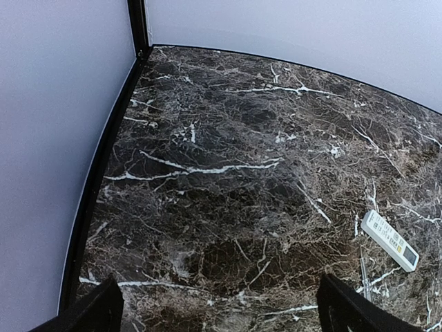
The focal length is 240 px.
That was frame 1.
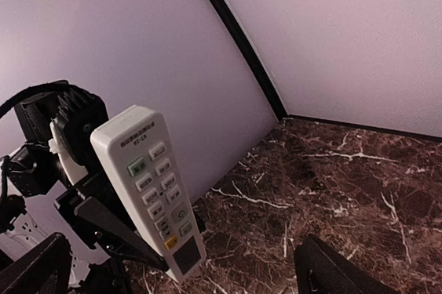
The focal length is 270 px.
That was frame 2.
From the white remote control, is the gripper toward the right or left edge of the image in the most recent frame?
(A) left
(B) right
B
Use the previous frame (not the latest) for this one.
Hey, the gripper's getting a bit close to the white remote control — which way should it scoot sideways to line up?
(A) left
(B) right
B
